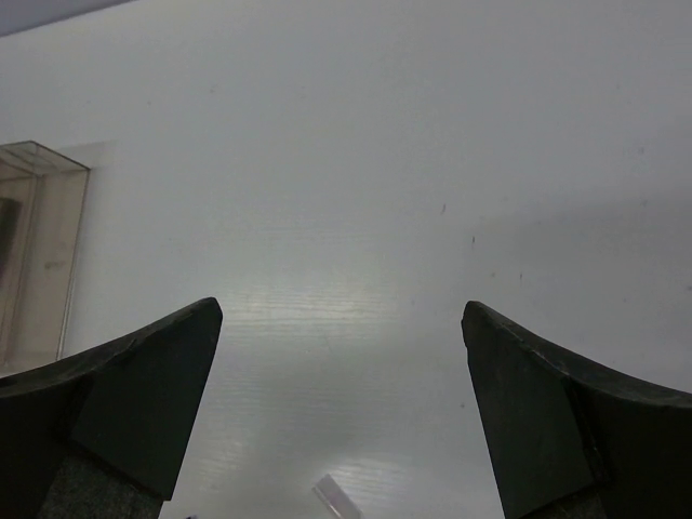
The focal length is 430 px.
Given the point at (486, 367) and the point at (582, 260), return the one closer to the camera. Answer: the point at (486, 367)
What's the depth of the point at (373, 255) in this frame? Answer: 35.3 cm
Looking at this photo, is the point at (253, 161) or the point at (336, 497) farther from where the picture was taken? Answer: the point at (253, 161)
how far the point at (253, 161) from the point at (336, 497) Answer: 30.0 cm
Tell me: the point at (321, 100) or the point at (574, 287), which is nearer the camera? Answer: the point at (574, 287)
